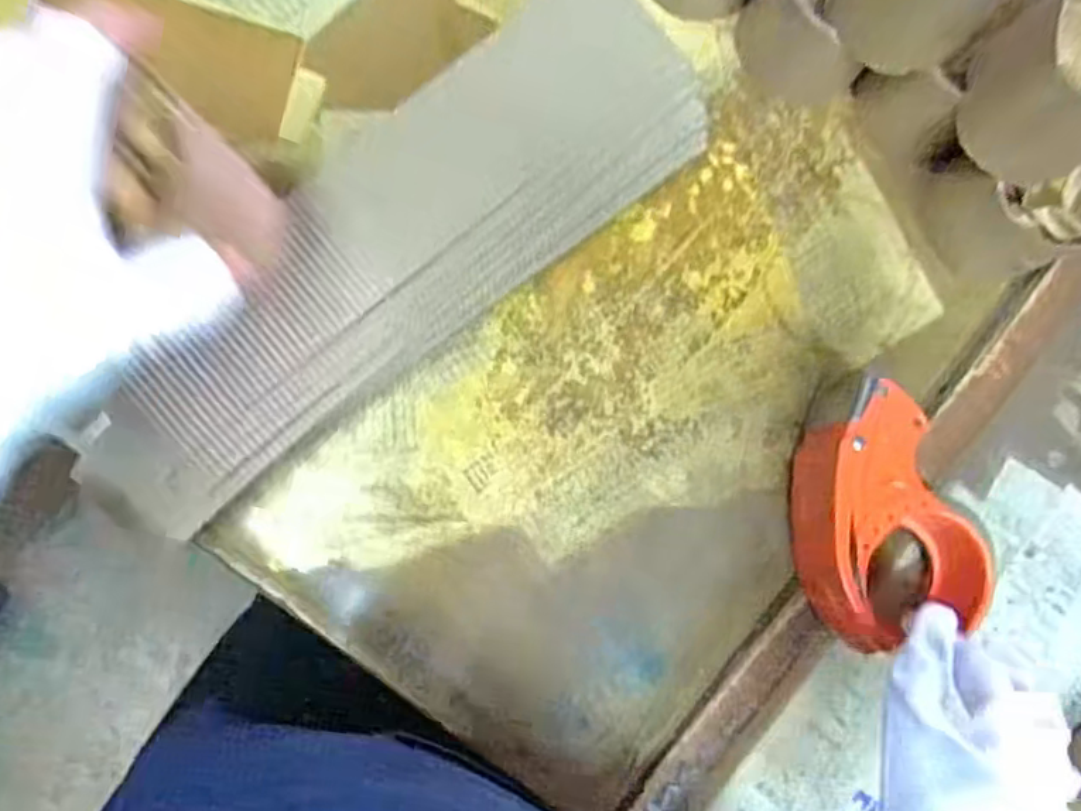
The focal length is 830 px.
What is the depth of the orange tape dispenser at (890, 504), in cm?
48.0
